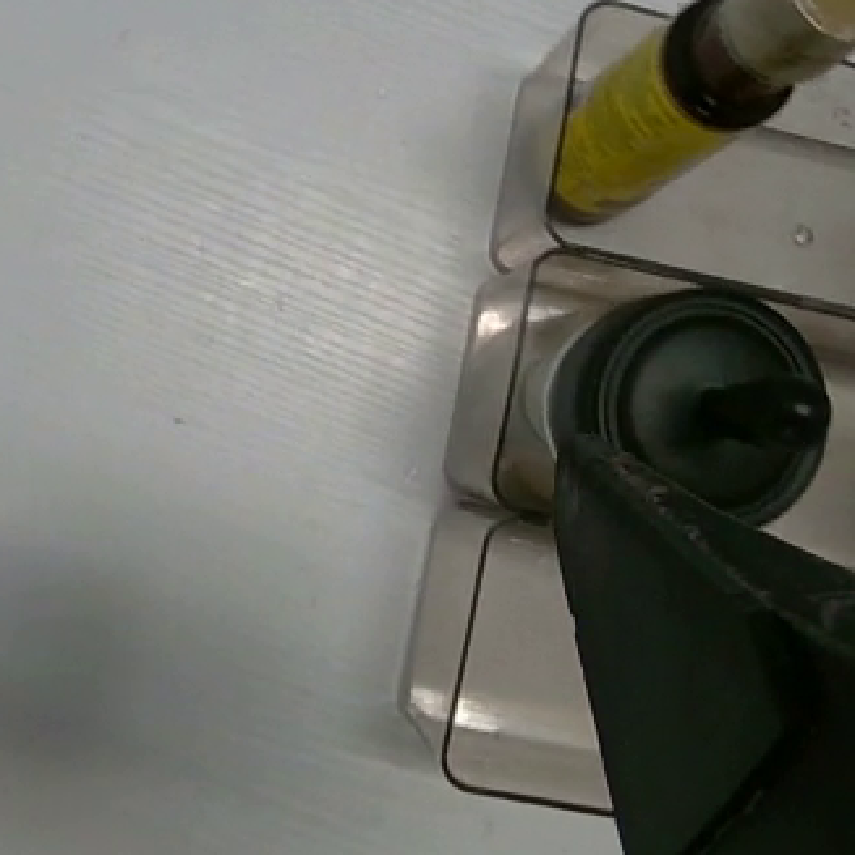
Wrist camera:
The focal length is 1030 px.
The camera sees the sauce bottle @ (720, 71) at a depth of 25 cm.
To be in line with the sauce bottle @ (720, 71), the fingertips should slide 11 cm right.
